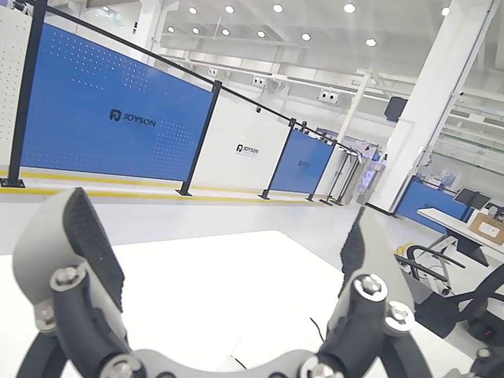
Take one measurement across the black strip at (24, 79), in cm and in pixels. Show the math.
Actual size ≈ 109.1 cm
Edges: (11, 186), (33, 8)
Size in pixels = √((33 - 11)² + (186 - 8)²) = 179 px
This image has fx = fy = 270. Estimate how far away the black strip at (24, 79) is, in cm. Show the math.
Depth = focal length · actual size / size in pixels = 270 · 109.1 / 179 = 164.6 cm
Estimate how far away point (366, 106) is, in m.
5.170
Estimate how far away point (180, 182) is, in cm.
279.9
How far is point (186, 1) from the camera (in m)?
5.722
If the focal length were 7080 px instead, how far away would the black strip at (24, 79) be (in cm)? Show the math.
Depth = focal length · actual size / size in pixels = 7080 · 109.1 / 179 = 4315.2 cm
